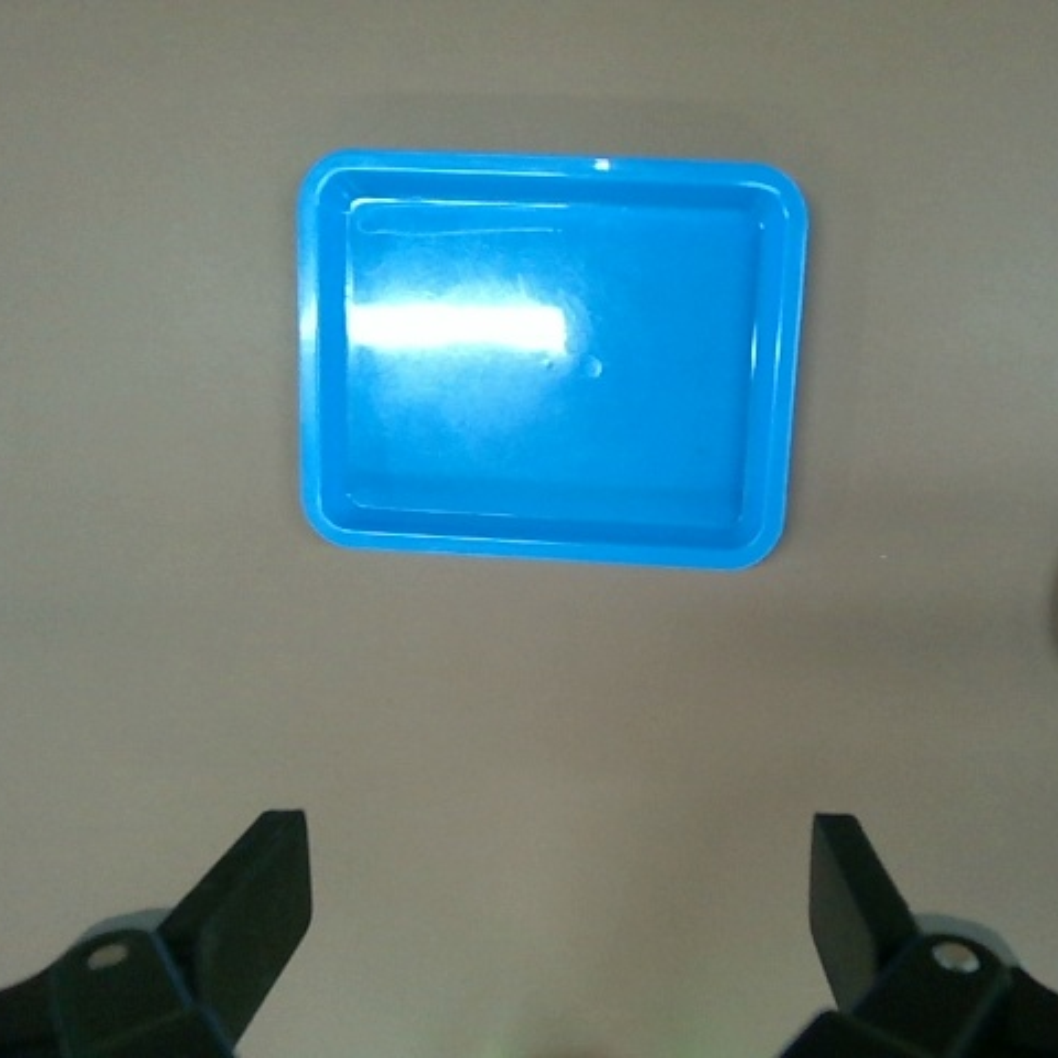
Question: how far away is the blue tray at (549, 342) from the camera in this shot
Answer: 23.4 in

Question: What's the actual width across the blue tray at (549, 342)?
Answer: 13.1 in

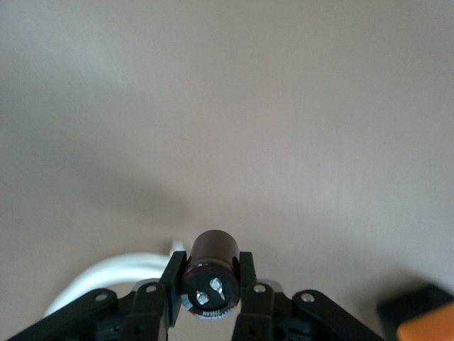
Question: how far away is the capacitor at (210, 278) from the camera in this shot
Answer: 5.2 in

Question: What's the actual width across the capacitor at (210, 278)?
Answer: 1.0 in

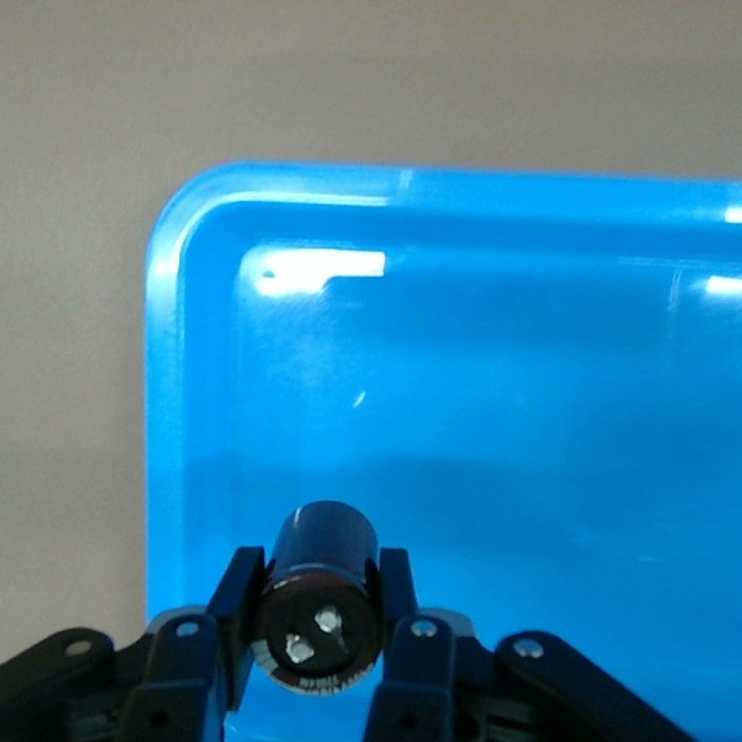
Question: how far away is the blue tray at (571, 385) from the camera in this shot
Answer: 9.0 in

